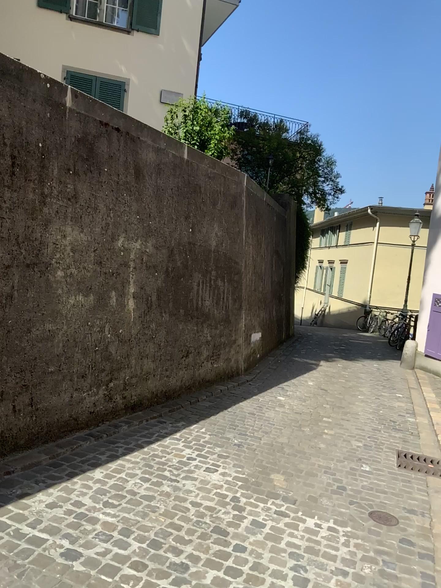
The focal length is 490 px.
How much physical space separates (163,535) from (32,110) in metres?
2.72

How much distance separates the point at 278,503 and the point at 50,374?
1.78 m

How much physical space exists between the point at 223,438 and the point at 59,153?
2.57m

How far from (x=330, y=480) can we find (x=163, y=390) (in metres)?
1.92

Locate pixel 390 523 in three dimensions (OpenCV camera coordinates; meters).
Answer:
(1.04, 1.42, 3.01)

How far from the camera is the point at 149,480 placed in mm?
3125

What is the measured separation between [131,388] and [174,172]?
218 centimetres

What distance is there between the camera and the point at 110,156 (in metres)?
4.01

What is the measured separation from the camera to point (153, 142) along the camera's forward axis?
4688mm

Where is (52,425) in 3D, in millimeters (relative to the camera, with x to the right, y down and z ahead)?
(-1206, 949, 3508)

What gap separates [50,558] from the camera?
86.8 inches

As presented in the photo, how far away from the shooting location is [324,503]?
125 inches

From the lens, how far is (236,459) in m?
3.68

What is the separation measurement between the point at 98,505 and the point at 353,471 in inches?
77.8

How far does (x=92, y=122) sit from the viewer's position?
12.4ft

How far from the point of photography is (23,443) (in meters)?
3.29

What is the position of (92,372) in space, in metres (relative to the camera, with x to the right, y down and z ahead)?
(-1.03, 0.63, 3.90)

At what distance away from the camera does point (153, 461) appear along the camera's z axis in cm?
343
